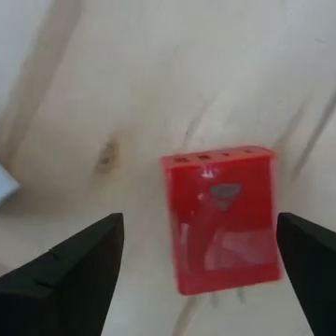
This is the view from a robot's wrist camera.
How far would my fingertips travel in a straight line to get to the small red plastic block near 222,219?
Roughly 9mm.

